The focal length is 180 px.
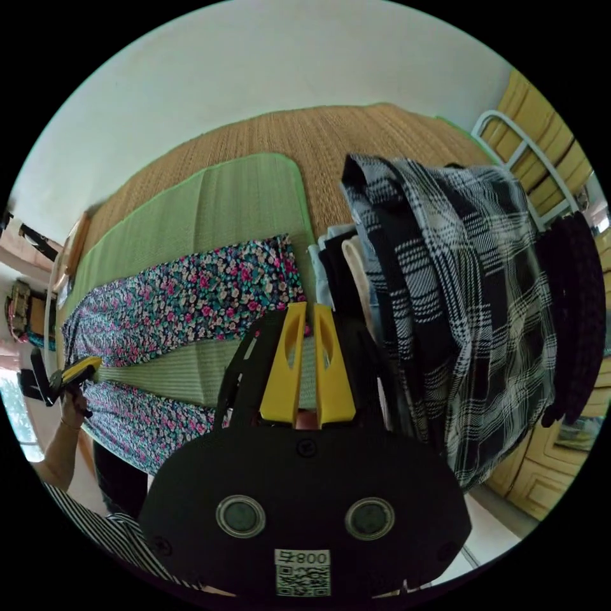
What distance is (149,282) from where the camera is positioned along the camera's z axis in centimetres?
22.1

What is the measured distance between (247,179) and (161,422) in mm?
416

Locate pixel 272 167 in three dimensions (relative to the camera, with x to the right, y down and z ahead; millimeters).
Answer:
(-56, -235, 231)

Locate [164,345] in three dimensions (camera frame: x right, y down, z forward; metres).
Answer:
(-0.208, 0.049, 0.210)

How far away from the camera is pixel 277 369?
2.91 inches

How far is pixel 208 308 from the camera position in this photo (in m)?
0.205

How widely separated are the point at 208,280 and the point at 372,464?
0.240 m

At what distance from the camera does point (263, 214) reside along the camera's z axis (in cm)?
22.2

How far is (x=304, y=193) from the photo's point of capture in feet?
0.726

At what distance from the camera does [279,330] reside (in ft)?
0.304

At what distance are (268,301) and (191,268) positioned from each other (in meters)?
0.126

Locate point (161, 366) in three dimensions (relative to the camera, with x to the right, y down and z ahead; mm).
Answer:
(-220, 82, 212)

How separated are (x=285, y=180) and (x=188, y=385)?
0.328 metres

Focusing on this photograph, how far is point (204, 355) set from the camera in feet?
0.681

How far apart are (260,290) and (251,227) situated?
0.308ft

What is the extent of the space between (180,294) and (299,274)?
0.547 feet

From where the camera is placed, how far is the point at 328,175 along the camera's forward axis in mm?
222

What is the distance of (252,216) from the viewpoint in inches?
8.79
